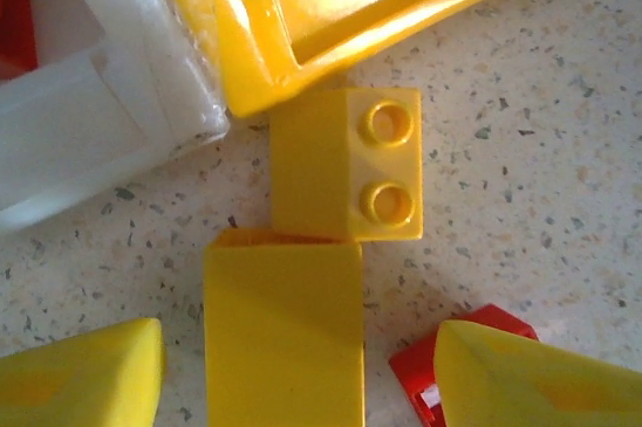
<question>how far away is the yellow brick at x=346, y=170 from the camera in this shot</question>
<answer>9.3 cm</answer>
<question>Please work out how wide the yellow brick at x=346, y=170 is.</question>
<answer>3.5 cm</answer>
